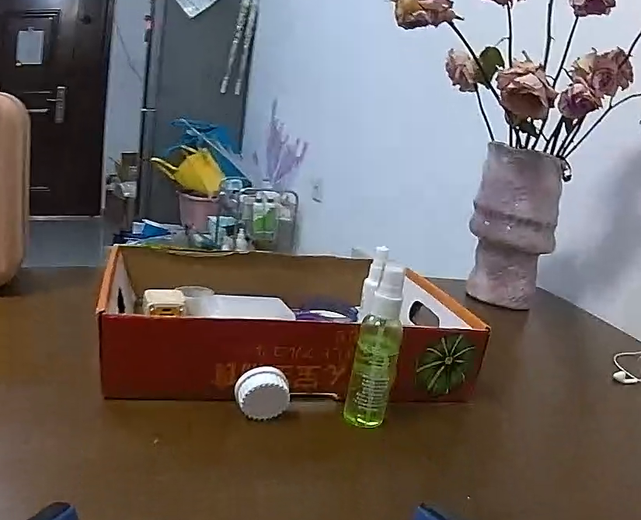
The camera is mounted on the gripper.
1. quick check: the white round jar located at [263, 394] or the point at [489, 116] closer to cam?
the white round jar located at [263, 394]
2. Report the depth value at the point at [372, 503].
34.6 centimetres
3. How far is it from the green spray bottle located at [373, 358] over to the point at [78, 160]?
473.4 centimetres
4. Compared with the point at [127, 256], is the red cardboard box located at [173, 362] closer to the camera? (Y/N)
Y
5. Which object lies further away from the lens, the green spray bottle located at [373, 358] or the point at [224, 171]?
the point at [224, 171]
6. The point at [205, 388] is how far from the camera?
43.9 centimetres
